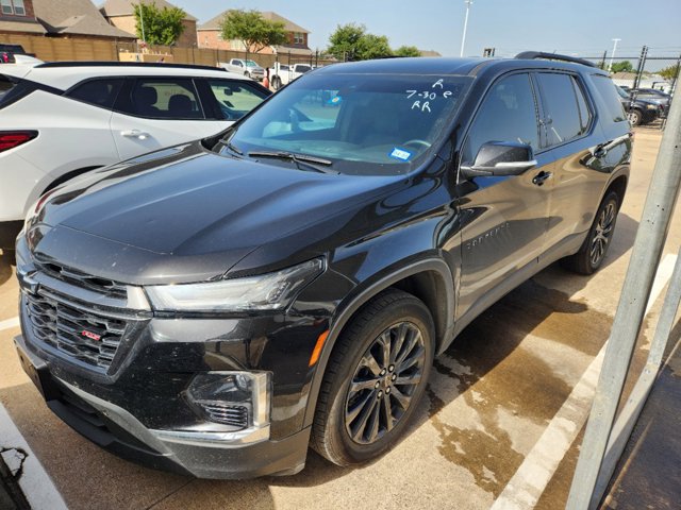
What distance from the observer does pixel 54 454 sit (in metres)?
2.40

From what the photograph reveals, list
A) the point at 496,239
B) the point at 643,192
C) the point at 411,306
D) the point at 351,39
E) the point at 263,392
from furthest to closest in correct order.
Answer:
the point at 351,39 → the point at 643,192 → the point at 496,239 → the point at 411,306 → the point at 263,392

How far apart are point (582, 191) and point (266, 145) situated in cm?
248

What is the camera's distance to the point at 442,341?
2686 millimetres

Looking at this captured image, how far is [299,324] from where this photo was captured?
5.88 feet

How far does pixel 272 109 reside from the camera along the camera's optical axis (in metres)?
3.42

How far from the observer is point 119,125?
482 centimetres

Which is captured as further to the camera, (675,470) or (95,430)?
(675,470)

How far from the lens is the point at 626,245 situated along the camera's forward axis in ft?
19.5

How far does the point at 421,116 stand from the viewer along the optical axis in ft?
9.10

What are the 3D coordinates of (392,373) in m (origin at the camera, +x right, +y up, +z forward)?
(0.24, -0.55, 2.36)

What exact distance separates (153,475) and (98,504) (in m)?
0.24

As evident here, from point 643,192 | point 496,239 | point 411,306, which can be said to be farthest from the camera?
point 643,192

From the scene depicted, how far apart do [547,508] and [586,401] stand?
0.97 meters

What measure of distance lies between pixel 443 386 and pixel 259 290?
1.72m

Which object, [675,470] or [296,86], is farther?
[296,86]

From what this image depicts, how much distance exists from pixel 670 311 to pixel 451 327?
1289mm

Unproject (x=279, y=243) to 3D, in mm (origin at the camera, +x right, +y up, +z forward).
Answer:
(-221, 40, 1827)

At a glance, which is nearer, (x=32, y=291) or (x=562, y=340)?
(x=32, y=291)

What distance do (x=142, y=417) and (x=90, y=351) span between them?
319 mm

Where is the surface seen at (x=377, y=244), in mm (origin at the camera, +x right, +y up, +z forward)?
(150, 41, 2076)

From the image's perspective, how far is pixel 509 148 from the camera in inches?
99.0

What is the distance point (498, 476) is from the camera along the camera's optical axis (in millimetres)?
2379
